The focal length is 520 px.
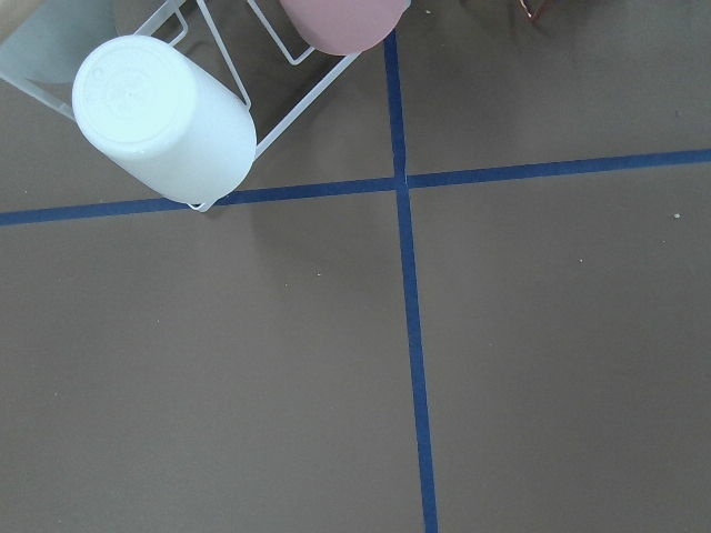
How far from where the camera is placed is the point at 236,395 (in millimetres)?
392

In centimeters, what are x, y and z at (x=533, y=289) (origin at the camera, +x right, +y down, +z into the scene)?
(13.2, 1.5, 38.3)

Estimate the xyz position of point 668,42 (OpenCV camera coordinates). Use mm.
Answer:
(232, -169, 382)

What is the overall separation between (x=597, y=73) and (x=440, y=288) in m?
0.198

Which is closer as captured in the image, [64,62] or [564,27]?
[64,62]

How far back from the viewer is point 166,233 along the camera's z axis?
39.8cm

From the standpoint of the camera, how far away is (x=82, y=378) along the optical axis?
39.8 centimetres

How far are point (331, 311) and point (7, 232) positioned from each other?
0.863 ft

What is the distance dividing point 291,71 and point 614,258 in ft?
0.917

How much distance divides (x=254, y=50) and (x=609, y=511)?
435 millimetres

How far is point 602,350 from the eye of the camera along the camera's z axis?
14.94 inches

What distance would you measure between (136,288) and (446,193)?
24.8cm

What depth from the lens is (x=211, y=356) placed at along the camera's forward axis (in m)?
0.394

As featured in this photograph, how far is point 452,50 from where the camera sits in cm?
39.0

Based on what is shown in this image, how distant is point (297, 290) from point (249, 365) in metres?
0.068

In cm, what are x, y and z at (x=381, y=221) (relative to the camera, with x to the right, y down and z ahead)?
(1.9, -3.6, 39.0)

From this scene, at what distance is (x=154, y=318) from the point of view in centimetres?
39.7

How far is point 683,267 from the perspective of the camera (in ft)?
1.239

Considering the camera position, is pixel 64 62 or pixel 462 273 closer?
pixel 64 62

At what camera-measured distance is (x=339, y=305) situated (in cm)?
39.0
